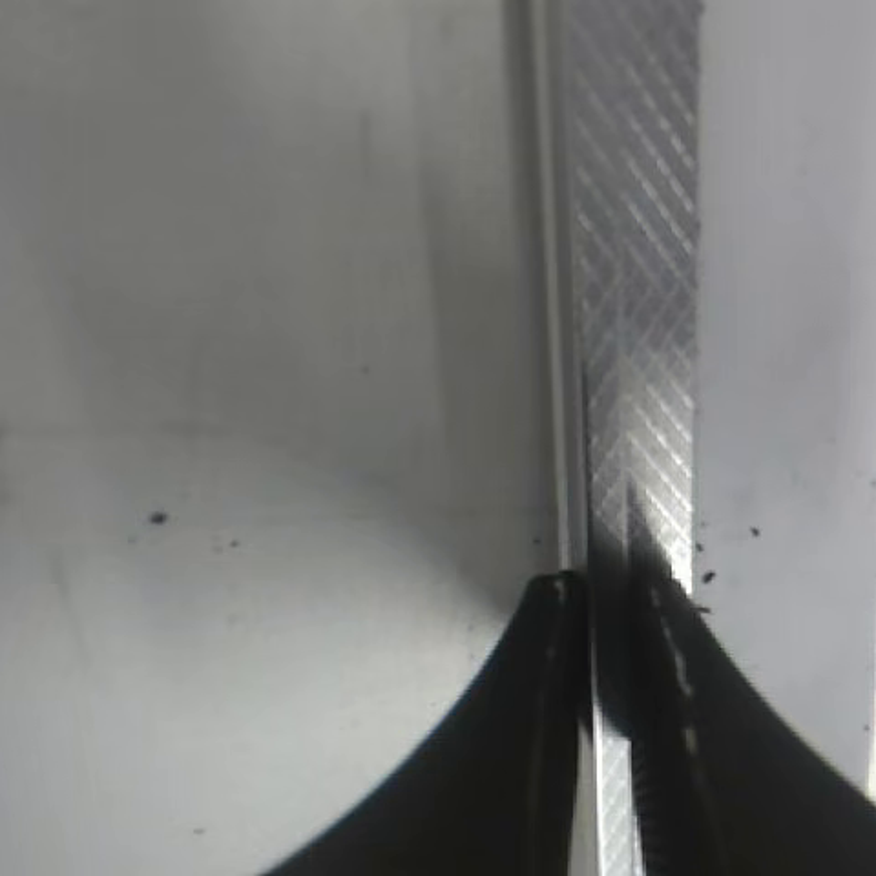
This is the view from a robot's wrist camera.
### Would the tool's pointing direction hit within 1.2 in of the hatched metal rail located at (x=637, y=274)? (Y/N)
N

